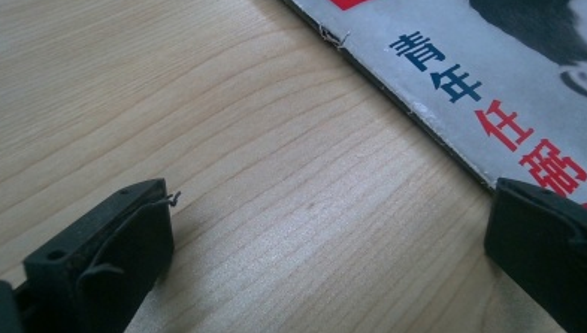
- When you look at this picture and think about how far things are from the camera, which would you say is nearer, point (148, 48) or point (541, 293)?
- point (541, 293)
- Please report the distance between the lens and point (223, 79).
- around 12.5 centimetres
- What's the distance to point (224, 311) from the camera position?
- around 8.8 centimetres
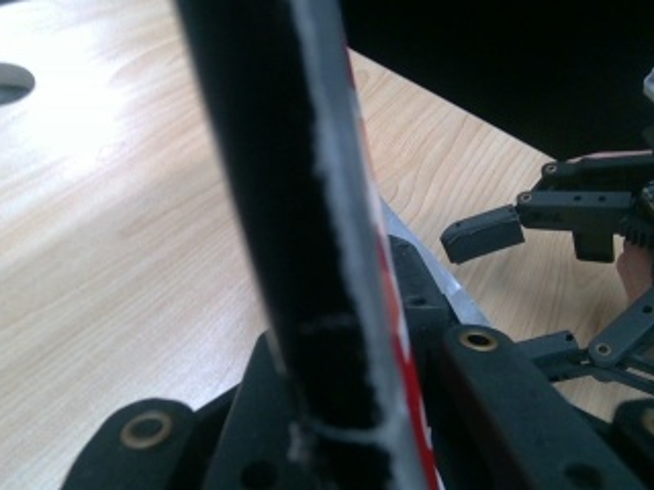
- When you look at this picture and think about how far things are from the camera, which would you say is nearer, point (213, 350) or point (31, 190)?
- point (213, 350)
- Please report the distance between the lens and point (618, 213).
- around 20.5 centimetres
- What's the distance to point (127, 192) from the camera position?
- around 25.1 centimetres
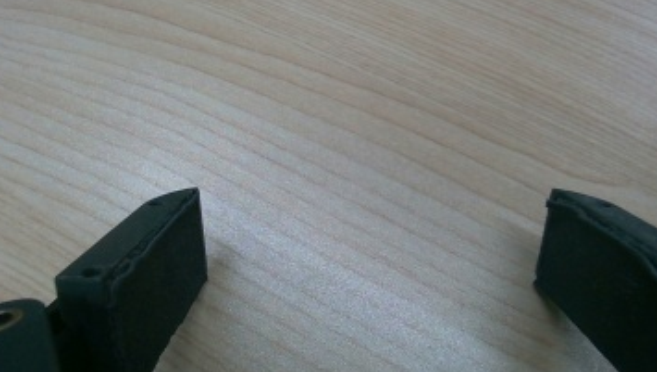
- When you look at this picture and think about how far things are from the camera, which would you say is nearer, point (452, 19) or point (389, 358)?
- point (389, 358)
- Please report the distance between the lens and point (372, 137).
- around 12.1 centimetres
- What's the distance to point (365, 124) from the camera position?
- around 12.3 centimetres
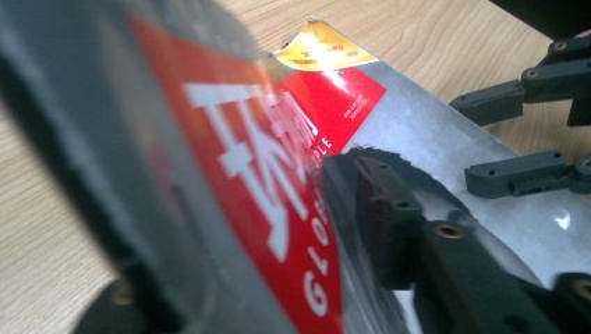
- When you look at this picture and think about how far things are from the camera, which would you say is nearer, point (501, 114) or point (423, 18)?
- point (501, 114)
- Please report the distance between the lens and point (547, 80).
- around 16.2 centimetres
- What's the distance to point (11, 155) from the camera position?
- around 12.9 centimetres
